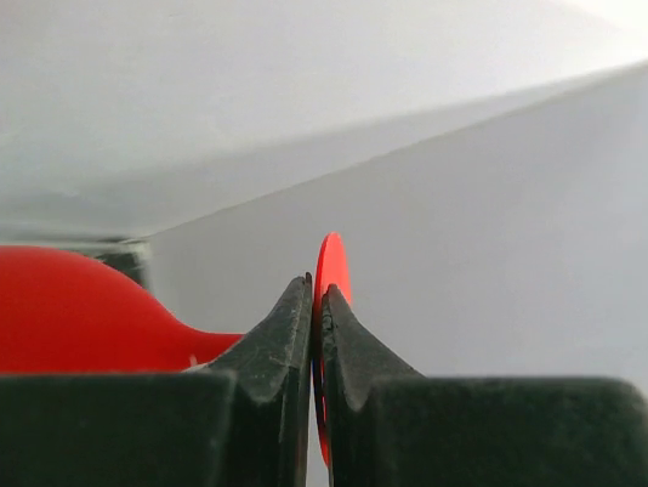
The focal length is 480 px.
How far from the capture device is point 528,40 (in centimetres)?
52.5

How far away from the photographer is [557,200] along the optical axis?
75.0 cm

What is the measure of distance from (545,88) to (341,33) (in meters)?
0.447

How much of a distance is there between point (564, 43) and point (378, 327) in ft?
1.627

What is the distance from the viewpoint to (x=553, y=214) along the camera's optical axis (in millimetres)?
751

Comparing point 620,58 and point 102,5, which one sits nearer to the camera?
point 102,5

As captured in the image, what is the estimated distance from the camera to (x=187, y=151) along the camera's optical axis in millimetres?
537

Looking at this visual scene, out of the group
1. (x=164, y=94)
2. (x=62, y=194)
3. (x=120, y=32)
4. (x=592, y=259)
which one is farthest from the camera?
(x=592, y=259)

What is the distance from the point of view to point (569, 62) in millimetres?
640

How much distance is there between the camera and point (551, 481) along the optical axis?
0.030 metres

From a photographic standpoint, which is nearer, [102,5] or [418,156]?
[102,5]

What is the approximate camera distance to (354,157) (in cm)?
77.2

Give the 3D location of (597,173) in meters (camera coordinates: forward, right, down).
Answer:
(0.737, 0.428, -0.110)

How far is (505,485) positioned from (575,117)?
0.838 m

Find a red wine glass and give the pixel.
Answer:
(331, 266)

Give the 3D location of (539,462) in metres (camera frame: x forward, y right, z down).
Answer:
(0.030, 0.014, 0.014)

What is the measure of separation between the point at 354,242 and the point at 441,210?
153mm

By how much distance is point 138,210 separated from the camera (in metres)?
0.712
